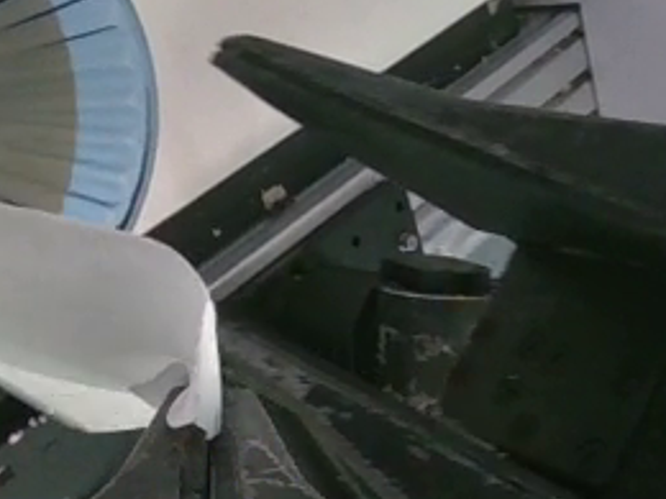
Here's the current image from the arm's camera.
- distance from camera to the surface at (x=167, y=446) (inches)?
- 4.5 in
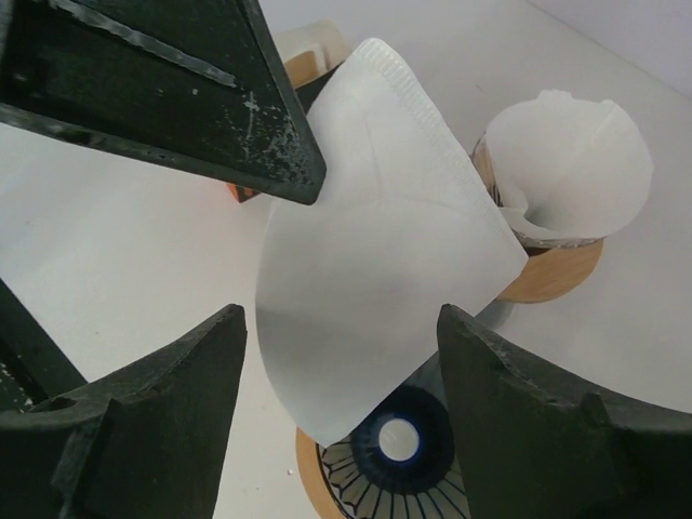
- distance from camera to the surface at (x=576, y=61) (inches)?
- 23.3 in
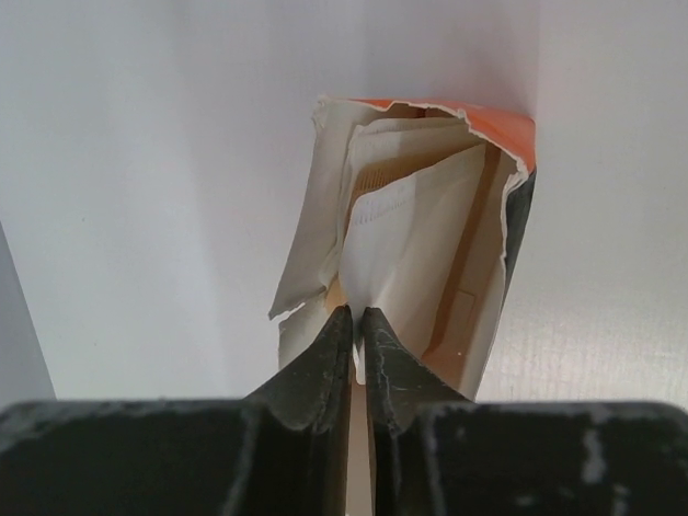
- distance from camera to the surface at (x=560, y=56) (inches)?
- 8.0 in
